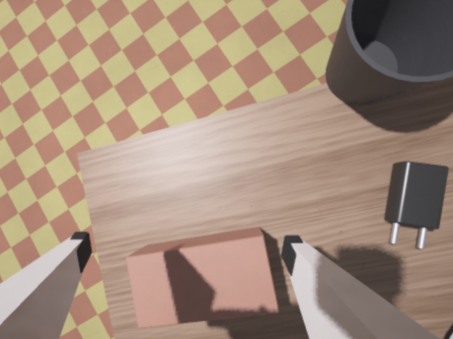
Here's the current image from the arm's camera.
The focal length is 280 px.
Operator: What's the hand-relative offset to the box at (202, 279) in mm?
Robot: right 11 mm, down 67 mm, forward 47 mm
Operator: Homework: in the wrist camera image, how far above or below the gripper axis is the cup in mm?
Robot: up 105 mm
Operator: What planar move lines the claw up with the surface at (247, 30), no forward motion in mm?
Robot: right 53 mm, up 105 mm
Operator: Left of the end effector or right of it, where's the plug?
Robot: right
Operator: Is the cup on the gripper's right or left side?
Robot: right
